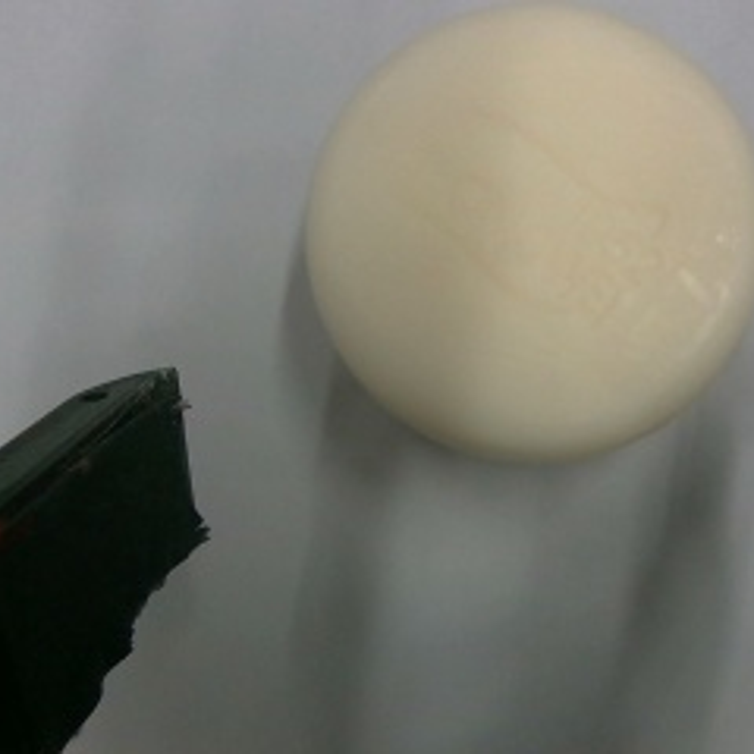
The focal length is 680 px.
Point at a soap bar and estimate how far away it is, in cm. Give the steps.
Position in the image: (538, 227)
Endpoints: (393, 412), (677, 57)
Size in the image = sqrt((677 - 393)**2 + (412 - 57)**2) = 455 px
True size ~ 6.3 cm
Distance = focal length * true size / size in the image = 680 * 6.3 / 455 = 9.4 cm
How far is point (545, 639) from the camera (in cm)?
12.5
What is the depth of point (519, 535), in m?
0.127
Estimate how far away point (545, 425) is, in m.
0.091
